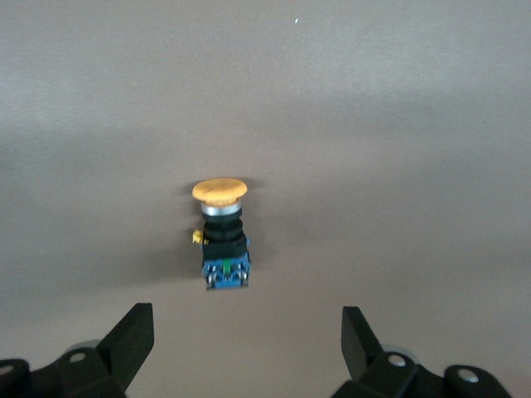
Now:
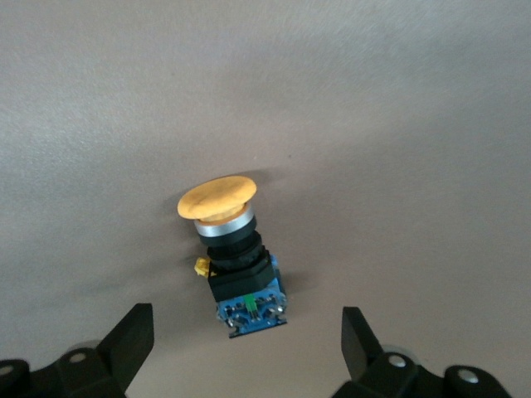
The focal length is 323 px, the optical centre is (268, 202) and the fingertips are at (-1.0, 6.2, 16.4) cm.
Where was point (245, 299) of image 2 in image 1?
[223, 262]
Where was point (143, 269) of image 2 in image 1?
[152, 230]
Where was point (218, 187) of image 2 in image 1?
[222, 183]
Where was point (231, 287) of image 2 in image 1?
[217, 251]
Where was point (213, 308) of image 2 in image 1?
[199, 265]
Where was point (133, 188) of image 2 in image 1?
[158, 174]
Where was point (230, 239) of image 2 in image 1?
[223, 219]
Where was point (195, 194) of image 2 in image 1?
[206, 185]
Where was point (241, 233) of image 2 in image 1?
[231, 217]
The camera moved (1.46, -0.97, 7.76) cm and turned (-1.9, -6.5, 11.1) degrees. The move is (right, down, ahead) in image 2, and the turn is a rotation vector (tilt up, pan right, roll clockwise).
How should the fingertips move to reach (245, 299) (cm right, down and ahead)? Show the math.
Same point in image 1: (223, 262)
Lens distortion: small
Corrected for the turn = (223, 262) rotated by (1.9, 6.5, -11.1) degrees = (271, 255)
Shift in y = 255 - 299 = -44 px
Pixels from centre = 255 - 202 = 53 px
Depth = (focal length * move down - pixels from centre * move ahead) / shift = (323 * (-0.97) - 53 * 7.76) / (-44) = (-313.31 - 411.28) / (-44) = -724.59 / (-44) = 16.5 cm
Right of the camera = (x - centre x) * depth / focal length = (245 - 268) * 16.5 / 323 = -1.2 cm
Down from the camera = (y - centre y) * depth / focal length = (299 - 202) * 16.5 / 323 = 5.0 cm
From the fingertips = (right, down, depth) - fingertips = (-1.2, 5.0, 16.5) - (-1.0, 6.2, 16.4) = (-0.2, -1.2, 0.1) cm
Would the fingertips close on that exact spot? maybe
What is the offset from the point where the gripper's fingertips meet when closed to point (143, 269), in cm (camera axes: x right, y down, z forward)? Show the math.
Same point in image 1: (152, 230)
Lens distortion: small
Corrected for the turn = (152, 230) rotated by (1.9, 6.5, -11.1) degrees = (198, 236)
Shift in x = 198 - 143 = 55 px
Pixels from centre = 198 - 268 = -70 px
Depth = (focal length * move right - pixels from centre * move ahead) / shift = (323 * 1.46 - (-70) * 7.76) / 55 = (471.58 - (-543.2)) / 55 = 1014.78 / 55 = 18.5 cm
Right of the camera = (x - centre x) * depth / focal length = (143 - 268) * 18.5 / 323 = -7.2 cm
Down from the camera = (y - centre y) * depth / focal length = (269 - 202) * 18.5 / 323 = 3.8 cm
From the fingertips = (right, down, depth) - fingertips = (-7.2, 3.8, 18.5) - (-1.0, 6.2, 16.4) = (-6.2, -2.4, 2.1) cm
Would the fingertips close on that exact spot? no
